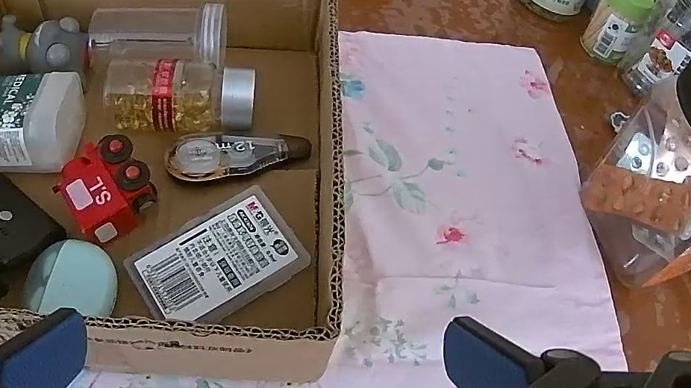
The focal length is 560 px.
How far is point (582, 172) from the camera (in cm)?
36.8
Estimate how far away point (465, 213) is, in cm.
34.5
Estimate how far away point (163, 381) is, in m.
0.281
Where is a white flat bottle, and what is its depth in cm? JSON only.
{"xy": [13, 123], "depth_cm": 29.3}
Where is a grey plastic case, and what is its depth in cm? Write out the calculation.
Pixel: (218, 263)
Edges: (151, 305), (284, 223)
Size in pixels = sqrt((284 - 151)**2 + (305 - 223)**2) = 156 px
Actual size ~ 8.3 cm
Distance = focal length * actual size / size in pixels = 560 * 8.3 / 156 = 29.8 cm
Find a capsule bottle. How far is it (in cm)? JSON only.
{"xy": [177, 97], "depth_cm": 32.2}
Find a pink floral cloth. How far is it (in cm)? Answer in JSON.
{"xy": [465, 155], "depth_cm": 37.1}
